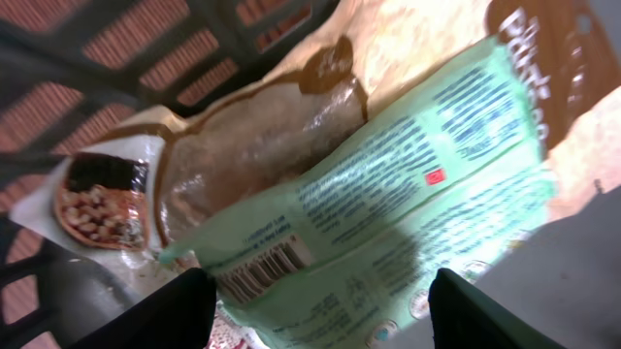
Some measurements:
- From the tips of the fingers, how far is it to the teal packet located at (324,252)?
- about 12 mm
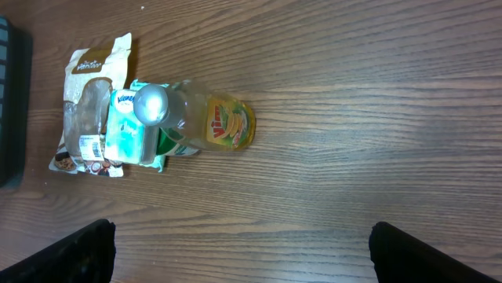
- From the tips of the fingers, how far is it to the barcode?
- about 366 mm
